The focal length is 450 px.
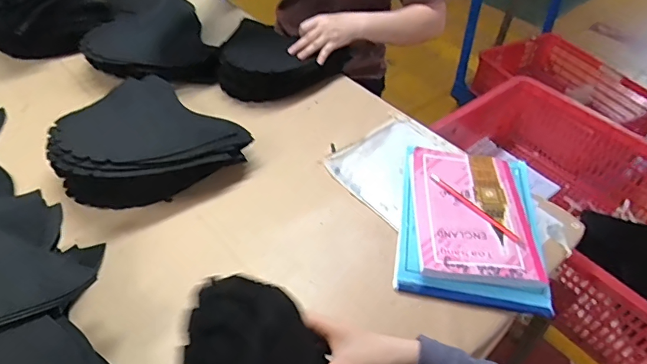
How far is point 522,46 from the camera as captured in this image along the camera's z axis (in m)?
2.079

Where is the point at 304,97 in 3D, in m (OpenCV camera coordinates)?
(-0.041, -0.173, 0.919)

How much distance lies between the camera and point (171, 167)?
0.679m

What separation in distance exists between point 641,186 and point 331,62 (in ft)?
2.454

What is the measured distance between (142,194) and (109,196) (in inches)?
2.02

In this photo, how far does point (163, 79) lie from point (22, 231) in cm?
40.0

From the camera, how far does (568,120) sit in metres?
1.115

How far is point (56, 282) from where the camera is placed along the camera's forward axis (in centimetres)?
48.6

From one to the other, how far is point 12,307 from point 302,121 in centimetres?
57.8

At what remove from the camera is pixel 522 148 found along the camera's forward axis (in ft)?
4.060

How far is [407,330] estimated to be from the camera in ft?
1.956

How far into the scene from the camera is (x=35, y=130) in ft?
2.608

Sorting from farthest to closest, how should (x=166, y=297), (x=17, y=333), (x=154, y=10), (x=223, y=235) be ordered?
1. (x=154, y=10)
2. (x=223, y=235)
3. (x=166, y=297)
4. (x=17, y=333)

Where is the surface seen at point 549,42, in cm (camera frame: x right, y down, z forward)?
(99.9, -61.8, 206.1)

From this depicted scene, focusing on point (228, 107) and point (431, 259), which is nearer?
point (431, 259)

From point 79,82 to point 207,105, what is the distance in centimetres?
28.2

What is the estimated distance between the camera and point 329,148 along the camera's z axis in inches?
32.31

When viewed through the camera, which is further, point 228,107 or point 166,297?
point 228,107

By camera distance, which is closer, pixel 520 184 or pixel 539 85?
pixel 520 184

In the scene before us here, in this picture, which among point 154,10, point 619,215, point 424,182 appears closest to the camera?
point 424,182

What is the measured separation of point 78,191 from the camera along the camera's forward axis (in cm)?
69.9

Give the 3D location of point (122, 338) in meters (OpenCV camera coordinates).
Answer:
(-0.255, 0.198, 0.548)

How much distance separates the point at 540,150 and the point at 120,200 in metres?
1.045
